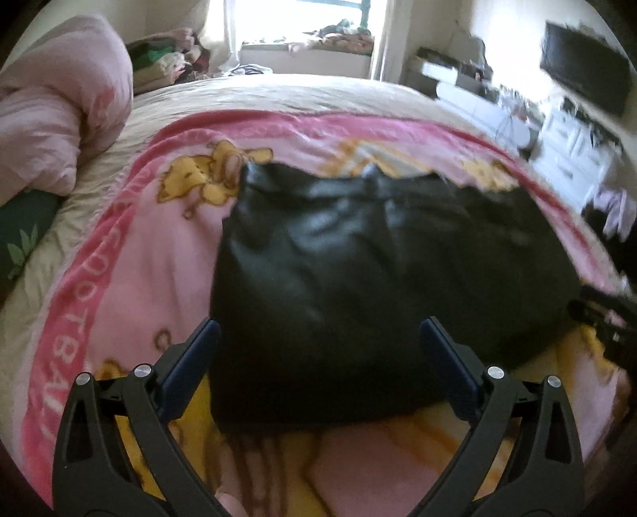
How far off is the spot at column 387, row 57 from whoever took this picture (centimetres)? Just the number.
187.6

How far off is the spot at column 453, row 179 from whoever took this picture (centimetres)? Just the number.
38.9

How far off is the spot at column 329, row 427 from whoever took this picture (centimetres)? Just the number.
13.6

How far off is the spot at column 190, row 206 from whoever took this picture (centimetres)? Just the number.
28.0

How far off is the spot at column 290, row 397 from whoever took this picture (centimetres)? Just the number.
12.3

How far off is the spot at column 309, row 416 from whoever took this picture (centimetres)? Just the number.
12.2

